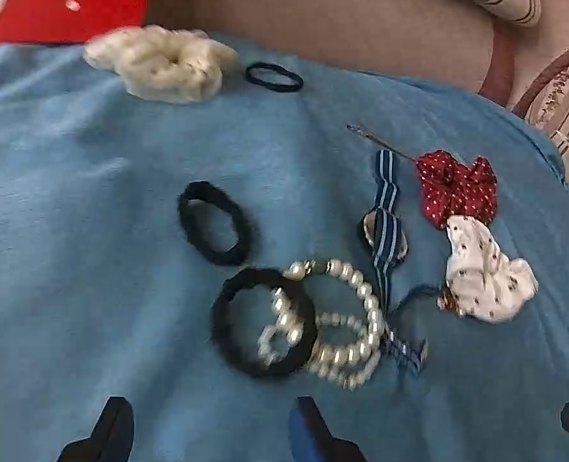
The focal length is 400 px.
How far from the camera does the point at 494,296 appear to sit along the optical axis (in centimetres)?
25.4

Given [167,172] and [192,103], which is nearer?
[167,172]

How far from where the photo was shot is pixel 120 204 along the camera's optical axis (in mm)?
211

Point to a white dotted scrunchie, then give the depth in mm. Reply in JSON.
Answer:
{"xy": [489, 277], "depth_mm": 262}

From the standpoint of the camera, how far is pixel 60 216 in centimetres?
19.1

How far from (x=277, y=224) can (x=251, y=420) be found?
0.388ft

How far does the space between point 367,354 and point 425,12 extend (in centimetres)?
52.6

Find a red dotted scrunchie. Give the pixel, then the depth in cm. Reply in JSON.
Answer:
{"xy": [457, 186], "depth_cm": 33.2}

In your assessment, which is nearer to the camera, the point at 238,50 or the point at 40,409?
the point at 40,409

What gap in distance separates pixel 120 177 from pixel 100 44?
154 mm

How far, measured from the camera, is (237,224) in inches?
8.90

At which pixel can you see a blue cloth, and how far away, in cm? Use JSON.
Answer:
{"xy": [61, 273], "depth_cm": 17.3}

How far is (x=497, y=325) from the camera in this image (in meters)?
0.277

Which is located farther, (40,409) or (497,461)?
(497,461)

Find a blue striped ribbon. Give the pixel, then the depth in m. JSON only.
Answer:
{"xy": [386, 222], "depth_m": 0.282}

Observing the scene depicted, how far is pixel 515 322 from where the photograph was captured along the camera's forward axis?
287 millimetres

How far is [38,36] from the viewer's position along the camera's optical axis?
1.022ft

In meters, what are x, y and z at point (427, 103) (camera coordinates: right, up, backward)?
(0.205, 0.183, -0.515)

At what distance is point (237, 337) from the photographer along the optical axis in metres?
0.189

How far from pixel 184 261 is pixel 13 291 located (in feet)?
0.300

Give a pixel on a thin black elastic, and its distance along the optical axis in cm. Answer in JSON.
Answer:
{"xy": [273, 75], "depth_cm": 38.6}

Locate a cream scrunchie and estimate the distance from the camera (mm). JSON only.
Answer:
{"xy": [164, 61], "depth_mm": 297}

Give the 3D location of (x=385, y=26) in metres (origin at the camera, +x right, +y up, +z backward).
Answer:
(0.155, 0.299, -0.506)
